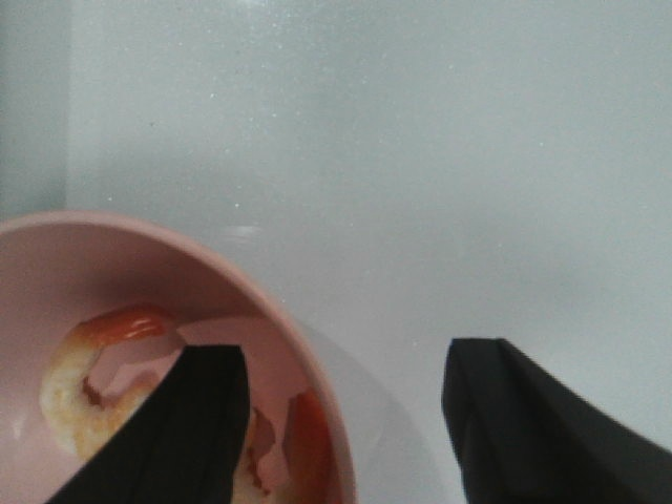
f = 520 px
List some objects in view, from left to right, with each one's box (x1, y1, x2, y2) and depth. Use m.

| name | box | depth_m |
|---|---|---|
| pink bowl | [0, 211, 356, 504] | 0.138 |
| orange shrimp | [40, 306, 170, 460] | 0.159 |

